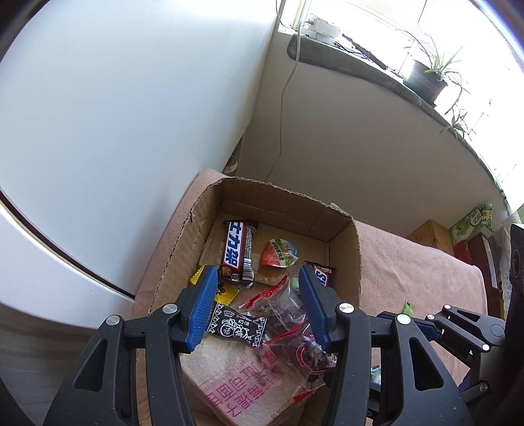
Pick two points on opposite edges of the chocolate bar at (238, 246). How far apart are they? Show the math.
True size ≈ 7.2 cm
Endpoints: (236, 284), (241, 219)
Apparent size = √((241 − 236)² + (284 − 219)²) = 65 px
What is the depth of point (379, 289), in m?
0.239
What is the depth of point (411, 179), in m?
0.620
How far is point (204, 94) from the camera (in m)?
0.214
